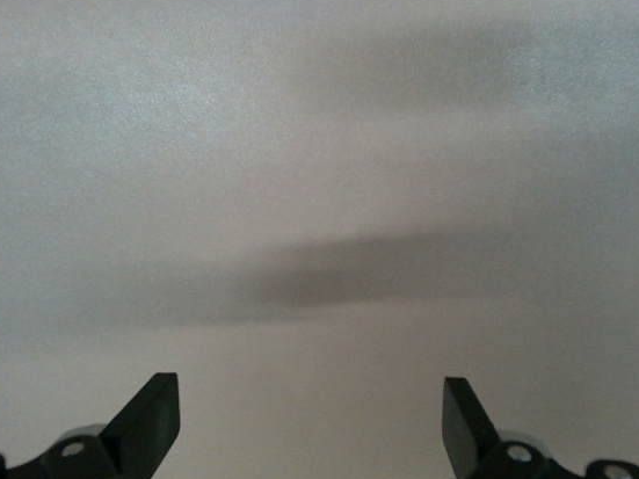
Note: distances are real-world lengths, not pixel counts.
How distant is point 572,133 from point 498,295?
8.4cm

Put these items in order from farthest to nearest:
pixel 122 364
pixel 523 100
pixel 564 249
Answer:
pixel 122 364
pixel 564 249
pixel 523 100

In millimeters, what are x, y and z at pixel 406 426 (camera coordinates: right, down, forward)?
(48, 103, 248)

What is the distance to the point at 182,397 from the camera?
24.7cm

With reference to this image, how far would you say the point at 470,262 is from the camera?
217 millimetres

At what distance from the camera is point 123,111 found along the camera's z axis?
0.662 feet

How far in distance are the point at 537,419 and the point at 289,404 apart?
0.450 feet

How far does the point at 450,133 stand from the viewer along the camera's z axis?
0.651 feet

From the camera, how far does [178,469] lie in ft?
0.862

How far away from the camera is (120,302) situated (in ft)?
0.759

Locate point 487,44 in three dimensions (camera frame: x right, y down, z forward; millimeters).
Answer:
(72, -83, 186)

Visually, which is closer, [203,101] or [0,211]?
[203,101]

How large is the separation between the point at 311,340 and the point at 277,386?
0.110ft

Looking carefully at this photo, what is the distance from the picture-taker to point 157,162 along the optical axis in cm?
20.8

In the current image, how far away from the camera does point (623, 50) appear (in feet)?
0.604

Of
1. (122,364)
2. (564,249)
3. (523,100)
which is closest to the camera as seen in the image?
(523,100)

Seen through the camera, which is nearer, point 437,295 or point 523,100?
point 523,100

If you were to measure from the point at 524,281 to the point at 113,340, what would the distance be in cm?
21.2

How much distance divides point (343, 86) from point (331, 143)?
2.5 centimetres

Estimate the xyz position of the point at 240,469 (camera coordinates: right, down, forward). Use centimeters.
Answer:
(-4.5, 13.1, 26.1)

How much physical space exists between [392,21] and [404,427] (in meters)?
0.206

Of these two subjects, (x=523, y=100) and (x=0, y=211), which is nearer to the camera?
(x=523, y=100)

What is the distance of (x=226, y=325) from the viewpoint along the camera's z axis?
233mm
